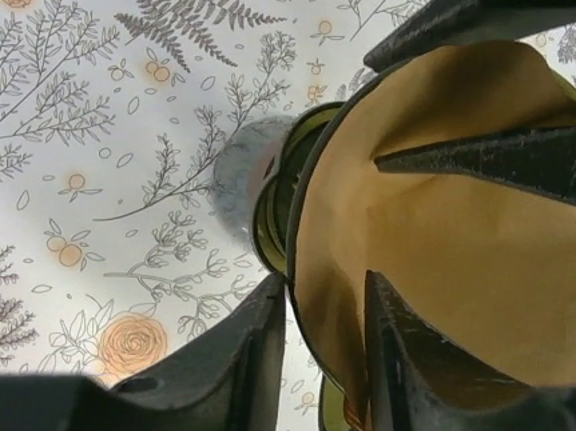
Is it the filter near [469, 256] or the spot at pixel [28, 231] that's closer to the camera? The filter near [469, 256]
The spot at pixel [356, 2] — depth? About 33.7 cm
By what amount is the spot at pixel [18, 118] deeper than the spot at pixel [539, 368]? About 15.8 cm
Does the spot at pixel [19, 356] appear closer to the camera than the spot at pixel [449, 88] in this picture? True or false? False
